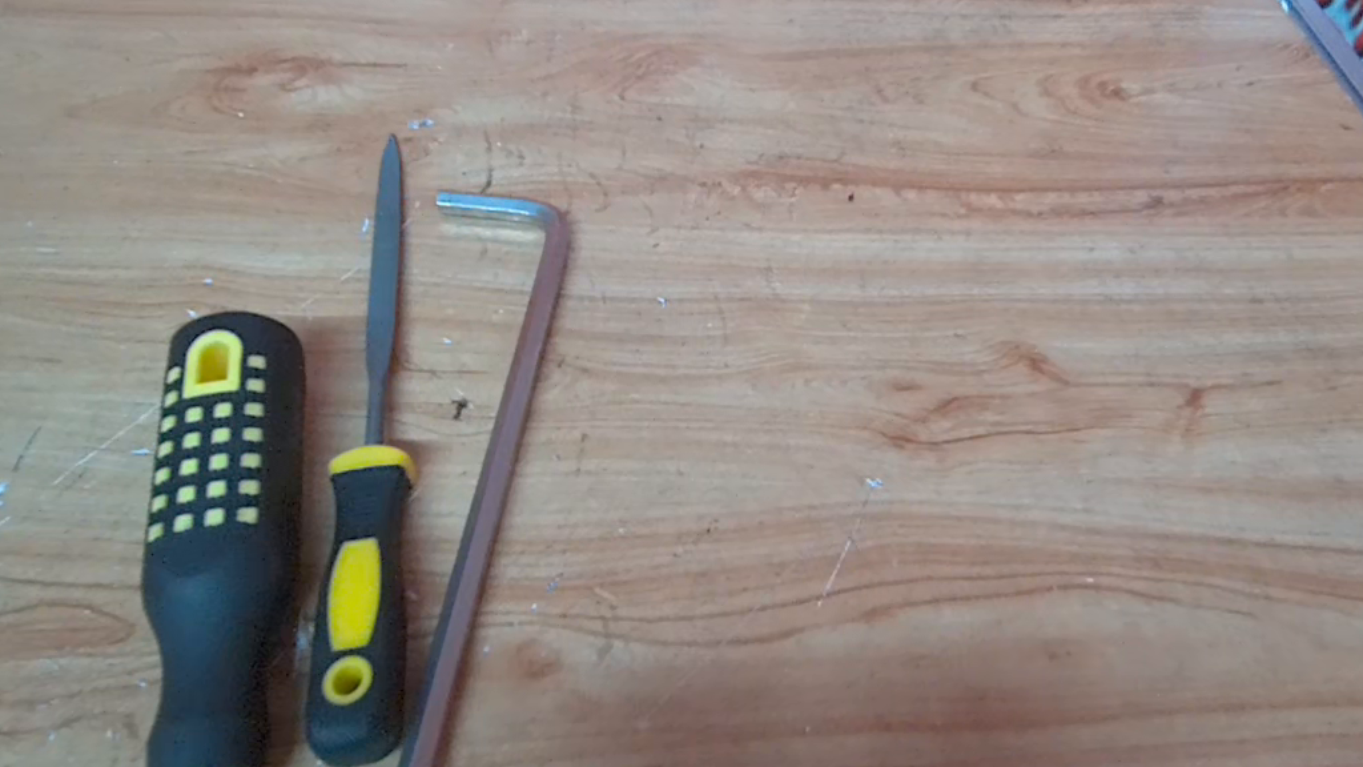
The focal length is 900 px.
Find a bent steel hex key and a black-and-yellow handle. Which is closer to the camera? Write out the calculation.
Bent steel hex key: pixel (486, 509), depth ~ 19.4 cm
Black-and-yellow handle: pixel (365, 599), depth ~ 16.9 cm
Depths: 16.9 < 19.4
Closer to the camera: black-and-yellow handle
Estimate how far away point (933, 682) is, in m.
0.181
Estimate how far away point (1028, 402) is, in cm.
22.5
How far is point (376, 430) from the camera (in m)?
0.205
